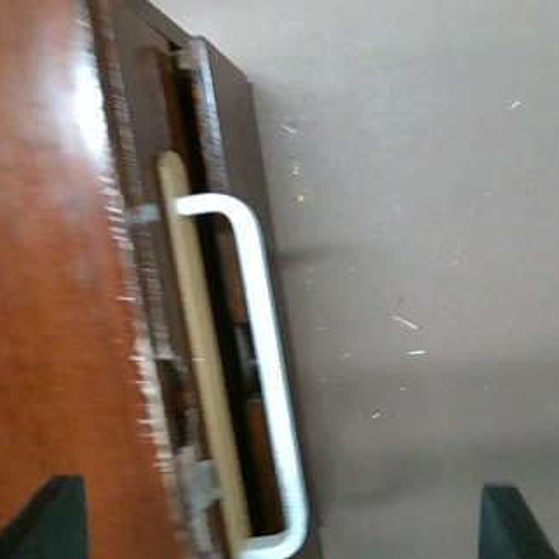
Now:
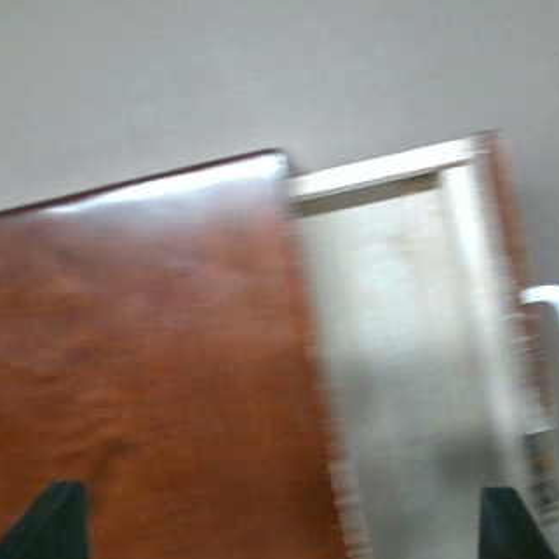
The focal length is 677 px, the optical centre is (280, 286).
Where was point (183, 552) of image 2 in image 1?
out of view
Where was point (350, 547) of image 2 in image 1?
[152, 451]
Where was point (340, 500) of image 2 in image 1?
[140, 392]
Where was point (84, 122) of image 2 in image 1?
out of view
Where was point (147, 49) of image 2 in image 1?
out of view
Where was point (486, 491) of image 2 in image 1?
on the gripper
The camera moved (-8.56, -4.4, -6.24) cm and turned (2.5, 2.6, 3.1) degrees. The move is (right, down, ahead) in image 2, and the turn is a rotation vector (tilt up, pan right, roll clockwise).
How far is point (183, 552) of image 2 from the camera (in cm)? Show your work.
Match in image 1: out of view, so can't triangulate
Estimated depth: about 31.2 cm
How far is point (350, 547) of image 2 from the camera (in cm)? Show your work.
Match in image 1: (152, 451)
Lens distortion: small
With the camera's turn undone = (152, 451) rotated by (-2.5, -2.6, -3.1) degrees = (128, 492)
Shift in x = 128 - 350 = -222 px
Pixels from centre = 128 - 280 = -152 px
Depth = (focal length * move right - pixels from centre * move ahead) / shift = (677 * (-8.56) - (-152) * (-6.24)) / (-222) = (-5795.12 - 948.48) / (-222) = -6743.6 / (-222) = 30.4 cm
